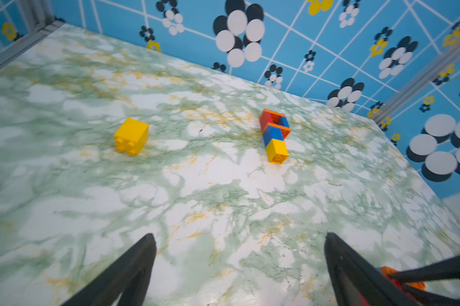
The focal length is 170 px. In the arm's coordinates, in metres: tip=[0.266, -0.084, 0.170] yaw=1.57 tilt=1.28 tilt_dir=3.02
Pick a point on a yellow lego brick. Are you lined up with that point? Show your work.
Yellow lego brick: at (131, 135)
Where the gripper would land if it went straight down: (185, 288)
Gap right in the image ≈ -0.119 m
Gap up in the image ≈ 0.162 m
Image right, in the arm's axes = (cos(yaw), sin(yaw)) = (cos(1.57), sin(1.57)) = (0.001, 1.000)
Image up, in the arm's axes = (-sin(yaw), cos(yaw)) = (-1.000, 0.001)
Move = gap right * image right + gap up * image up = -0.119 * (0.001, 1.000) + 0.162 * (-1.000, 0.001) = (-0.162, -0.119) m
New position = tip + move = (0.266, -0.084) + (-0.162, -0.119) = (0.104, -0.203) m
Length of the move = sqrt((-0.162)^2 + (-0.119)^2) = 0.201 m
Lined up (within 0.02 m)? 0.201 >= 0.02, so no
